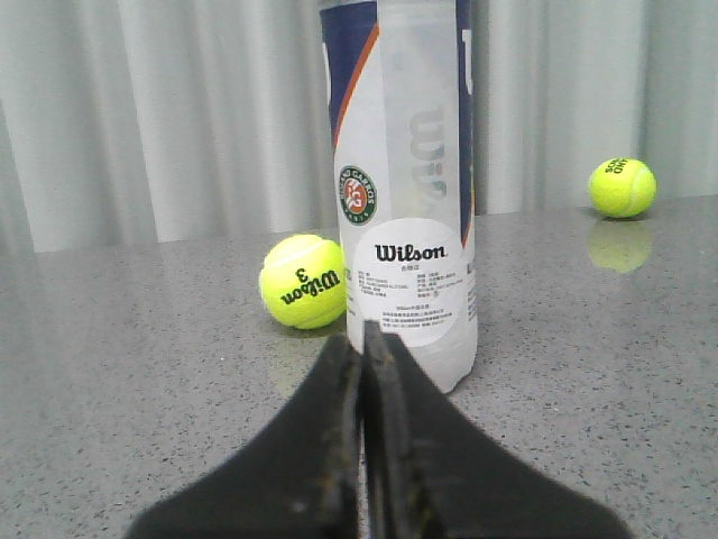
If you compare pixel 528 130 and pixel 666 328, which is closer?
pixel 666 328

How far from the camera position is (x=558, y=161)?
68.6 cm

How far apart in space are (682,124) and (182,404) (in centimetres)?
67.3

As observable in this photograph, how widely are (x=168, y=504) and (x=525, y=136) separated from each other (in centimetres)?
65.6

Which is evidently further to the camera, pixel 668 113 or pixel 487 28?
pixel 668 113

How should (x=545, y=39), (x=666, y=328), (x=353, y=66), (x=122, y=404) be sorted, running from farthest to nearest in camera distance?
(x=545, y=39), (x=666, y=328), (x=122, y=404), (x=353, y=66)

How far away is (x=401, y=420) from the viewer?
0.082m

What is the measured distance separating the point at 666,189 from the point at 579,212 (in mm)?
167

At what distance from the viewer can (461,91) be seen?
0.261 metres

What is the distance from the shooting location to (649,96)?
685mm

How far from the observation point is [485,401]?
29.5cm

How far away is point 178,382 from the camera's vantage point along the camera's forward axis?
1.113 ft

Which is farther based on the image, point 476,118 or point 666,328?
point 476,118

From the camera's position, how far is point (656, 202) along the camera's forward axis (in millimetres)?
657

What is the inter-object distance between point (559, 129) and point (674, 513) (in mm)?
535

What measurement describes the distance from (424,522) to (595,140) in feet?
2.239

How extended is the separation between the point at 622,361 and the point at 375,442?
0.270 m

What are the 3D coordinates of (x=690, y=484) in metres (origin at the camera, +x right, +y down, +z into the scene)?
(0.136, 0.099, 0.228)

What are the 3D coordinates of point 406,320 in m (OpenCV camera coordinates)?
(0.024, 0.039, 0.281)

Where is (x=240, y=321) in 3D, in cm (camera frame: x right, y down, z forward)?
(-9.1, 5.9, 41.8)

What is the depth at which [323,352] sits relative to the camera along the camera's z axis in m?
0.110

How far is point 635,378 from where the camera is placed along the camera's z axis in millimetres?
305

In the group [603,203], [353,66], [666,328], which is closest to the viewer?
[353,66]
